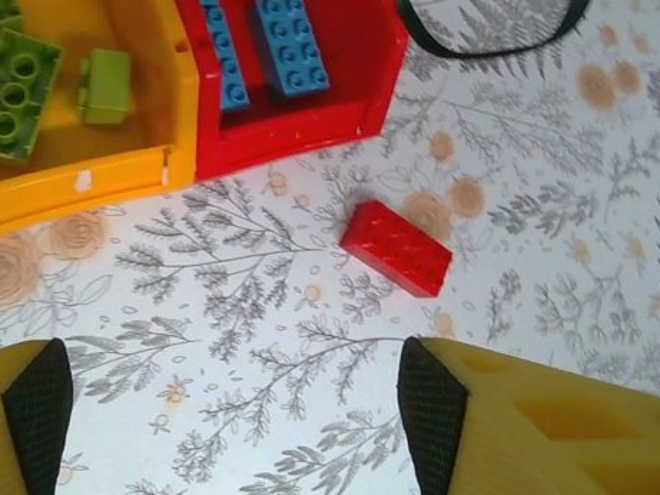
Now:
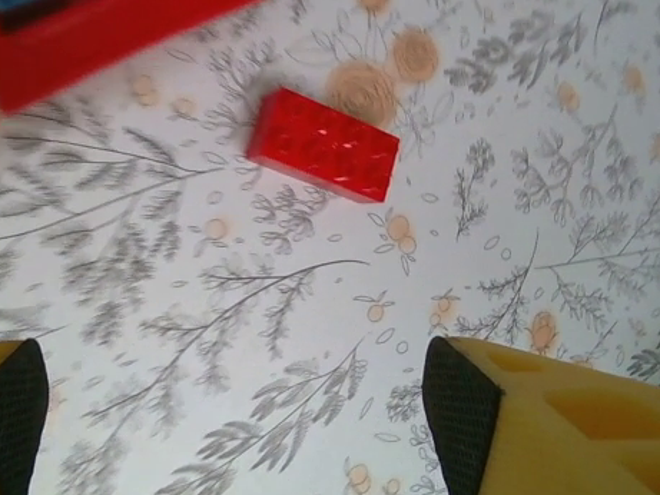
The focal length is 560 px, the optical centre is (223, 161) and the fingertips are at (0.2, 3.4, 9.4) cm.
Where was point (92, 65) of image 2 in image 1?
[261, 159]
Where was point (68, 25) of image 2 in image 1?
[257, 130]
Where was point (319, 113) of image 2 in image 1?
[398, 222]
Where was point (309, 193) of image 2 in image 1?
[381, 282]
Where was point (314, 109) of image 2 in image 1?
[395, 218]
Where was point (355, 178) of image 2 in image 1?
[419, 274]
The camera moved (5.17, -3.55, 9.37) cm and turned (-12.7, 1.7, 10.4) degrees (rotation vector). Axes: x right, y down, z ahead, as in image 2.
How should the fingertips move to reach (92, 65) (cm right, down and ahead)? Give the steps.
Same point in image 1: (261, 159)
Lens distortion: small
Without the rotation = (261, 159) rotated by (12.7, -1.7, -10.4) degrees = (233, 28)
Shift in x = 233 - 92 = 141 px
Pixels from centre = 233 - 223 = 10 px
Depth = (focal length × move right - pixels from centre × move ahead) / shift = (560 × 5.17 - 10 × 9.37) / 141 = (2895.2 - 93.7) / 141 = 2801.5 / 141 = 19.9 cm
Right of the camera = (x - centre x) × depth / focal length = (92 - 223) × 19.9 / 560 = -4.7 cm
Down from the camera = (y - centre y) × depth / focal length = (65 - 161) × 19.9 / 560 = -3.4 cm
From the fingertips = (right, down, depth) - fingertips = (-4.7, -3.4, 19.9) - (0.2, 3.4, 9.4) = (-4.9, -6.8, 10.5) cm
Would closing now pinch that exact spot? no
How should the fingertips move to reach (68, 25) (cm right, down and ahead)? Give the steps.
Same point in image 1: (257, 130)
Lens distortion: small
Without the rotation = (257, 130) rotated by (12.7, -1.7, -10.4) degrees = (223, -2)
Shift in x = 223 - 68 = 155 px
Pixels from centre = 223 - 223 = 0 px
Depth = (focal length × move right - pixels from centre × move ahead) / shift = (560 × 5.17 - 0 × 9.37) / 155 = (2895.2 - 0) / 155 = 2895.2 / 155 = 18.7 cm
Right of the camera = (x - centre x) × depth / focal length = (68 - 223) × 18.7 / 560 = -5.2 cm
Down from the camera = (y - centre y) × depth / focal length = (25 - 161) × 18.7 / 560 = -4.5 cm
From the fingertips = (right, down, depth) - fingertips = (-5.2, -4.5, 18.7) - (0.2, 3.4, 9.4) = (-5.4, -7.9, 9.3) cm
Would closing now pinch that exact spot? no
